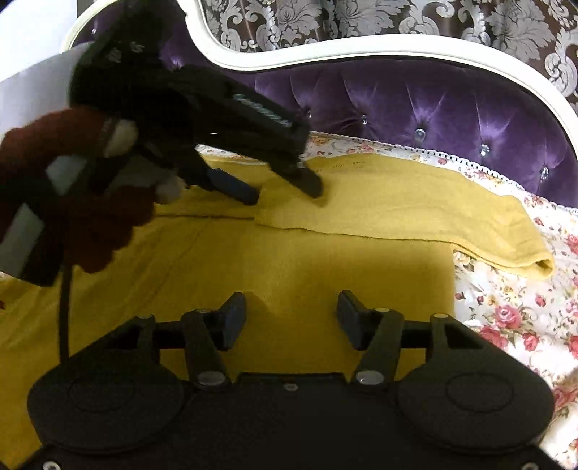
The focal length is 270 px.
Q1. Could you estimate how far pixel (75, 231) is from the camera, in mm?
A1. 105 millimetres

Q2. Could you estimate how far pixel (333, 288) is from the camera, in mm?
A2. 162 millimetres

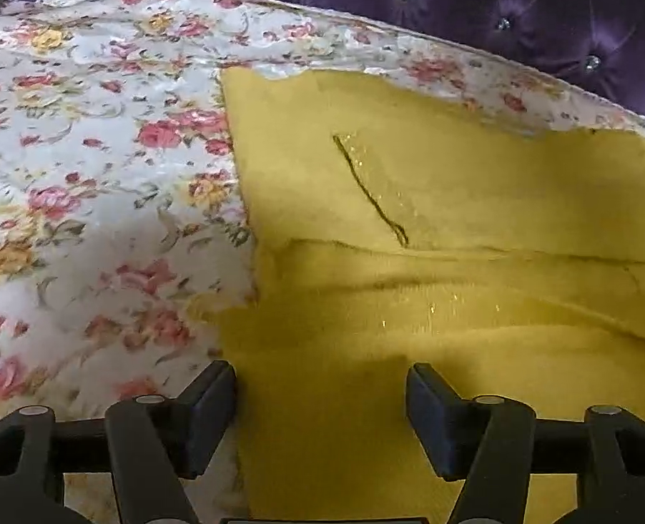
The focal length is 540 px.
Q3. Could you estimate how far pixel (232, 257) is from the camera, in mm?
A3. 214 millimetres

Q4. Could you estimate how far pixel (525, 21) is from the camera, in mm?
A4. 447 millimetres

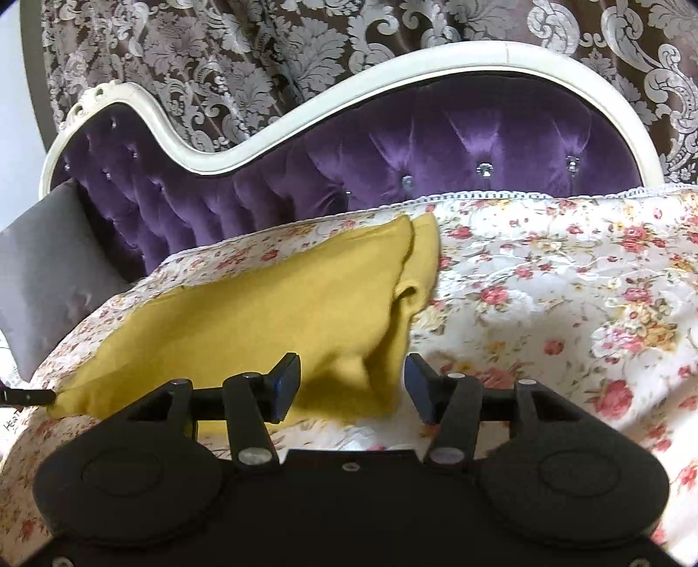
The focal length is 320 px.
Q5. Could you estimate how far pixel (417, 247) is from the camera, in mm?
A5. 266 millimetres

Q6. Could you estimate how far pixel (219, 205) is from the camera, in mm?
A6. 579 millimetres

